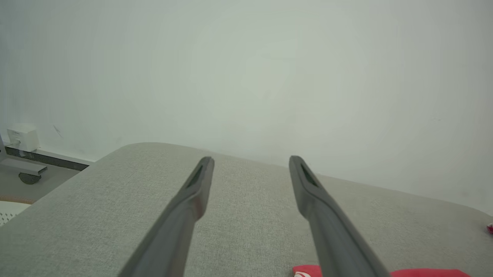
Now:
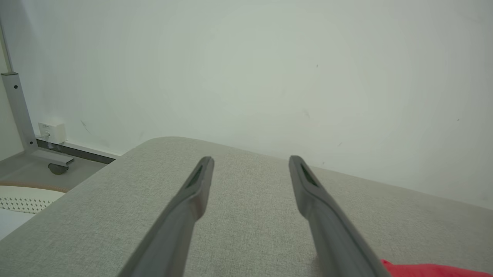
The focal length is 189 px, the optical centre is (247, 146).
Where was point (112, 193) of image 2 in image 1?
[74, 208]
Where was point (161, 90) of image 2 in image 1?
[139, 93]
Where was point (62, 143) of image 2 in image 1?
[34, 150]
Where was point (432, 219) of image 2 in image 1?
[412, 220]
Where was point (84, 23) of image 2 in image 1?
[55, 23]
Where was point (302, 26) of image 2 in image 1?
[282, 28]
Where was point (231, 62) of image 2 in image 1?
[211, 64]
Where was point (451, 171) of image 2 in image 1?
[430, 169]
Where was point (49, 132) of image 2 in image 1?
[20, 140]
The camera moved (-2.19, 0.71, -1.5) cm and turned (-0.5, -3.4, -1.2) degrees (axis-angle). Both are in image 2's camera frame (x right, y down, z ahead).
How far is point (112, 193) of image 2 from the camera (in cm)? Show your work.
Match in image 1: (74, 208)
Lens distortion: too large to triangulate
Depth by eye ≈ 27.9 cm
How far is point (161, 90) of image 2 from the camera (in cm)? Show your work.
Match in image 1: (139, 93)
Lens distortion: small
Without the rotation = (139, 93) rotated by (0.5, 3.4, 1.2) degrees = (154, 91)
Parallax in x = 154 - 161 = -7 px, too small to triangulate
Depth by eye ≈ 71.0 cm
